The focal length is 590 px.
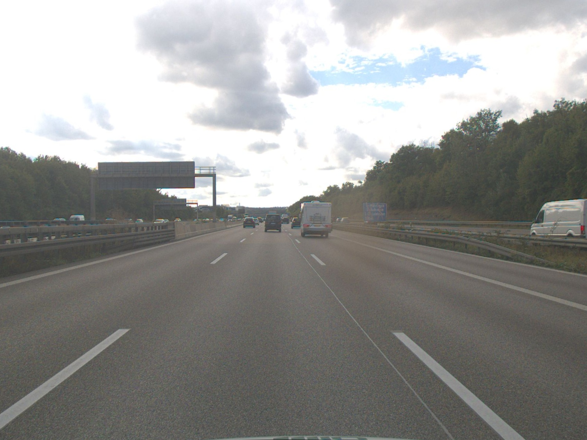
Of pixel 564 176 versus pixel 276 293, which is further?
pixel 564 176

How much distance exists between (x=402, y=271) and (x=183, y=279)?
21.2ft

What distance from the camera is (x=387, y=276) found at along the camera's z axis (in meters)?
16.0

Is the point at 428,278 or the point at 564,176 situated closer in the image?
the point at 428,278

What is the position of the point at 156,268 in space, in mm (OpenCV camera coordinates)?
(-4112, 1384, 17723)

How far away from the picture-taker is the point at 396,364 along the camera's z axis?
6.29 meters

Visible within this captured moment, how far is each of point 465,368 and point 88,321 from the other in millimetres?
5497

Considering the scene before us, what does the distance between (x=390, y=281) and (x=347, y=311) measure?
5.13 meters

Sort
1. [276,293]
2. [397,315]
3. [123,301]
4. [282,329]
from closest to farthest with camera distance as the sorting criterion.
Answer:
[282,329] → [397,315] → [123,301] → [276,293]

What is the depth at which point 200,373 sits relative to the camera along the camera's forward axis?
19.3 feet

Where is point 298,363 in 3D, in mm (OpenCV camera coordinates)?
(49, 1448, 6292)

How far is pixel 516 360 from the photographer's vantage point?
6566 millimetres

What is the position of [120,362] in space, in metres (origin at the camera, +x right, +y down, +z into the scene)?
(-1.84, 1.45, 6.30)

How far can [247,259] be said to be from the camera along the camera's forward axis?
2222 cm

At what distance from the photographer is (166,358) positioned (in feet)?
21.2

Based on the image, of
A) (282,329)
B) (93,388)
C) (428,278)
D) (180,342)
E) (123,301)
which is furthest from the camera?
(428,278)

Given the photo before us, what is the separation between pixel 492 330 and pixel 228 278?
7962mm

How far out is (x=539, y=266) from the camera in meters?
20.1

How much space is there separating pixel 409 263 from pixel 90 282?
1104 cm

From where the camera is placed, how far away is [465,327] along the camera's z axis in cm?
860

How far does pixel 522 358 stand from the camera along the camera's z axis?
22.0 ft

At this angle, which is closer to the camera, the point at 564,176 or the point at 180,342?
the point at 180,342

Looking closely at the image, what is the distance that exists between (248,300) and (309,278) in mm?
4451
